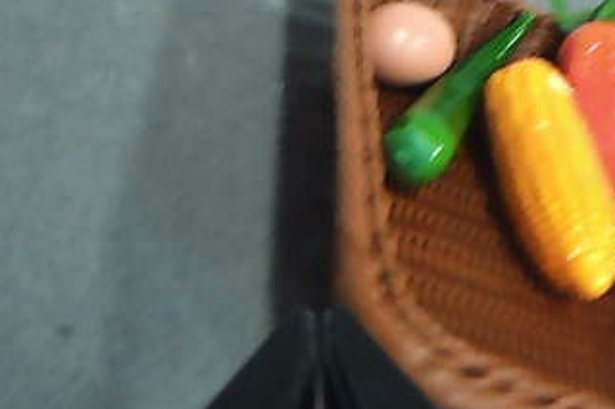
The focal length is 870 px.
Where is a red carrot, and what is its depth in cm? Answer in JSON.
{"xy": [598, 52], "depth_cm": 45.5}
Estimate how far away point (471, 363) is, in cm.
23.9
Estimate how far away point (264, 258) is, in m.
0.33
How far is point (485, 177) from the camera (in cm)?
43.4
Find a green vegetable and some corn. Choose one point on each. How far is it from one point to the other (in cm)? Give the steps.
Green vegetable: pixel (423, 139), depth ≈ 36.7 cm
Corn: pixel (560, 196), depth ≈ 37.0 cm
Gap across the image ≈ 6.3 cm
Depth gap = 37.0 - 36.7 = 0.3 cm
Distance = sqrt(gap across the image^2 + depth gap^2) = sqrt(6.3^2 + 0.3^2) = 6.3 cm
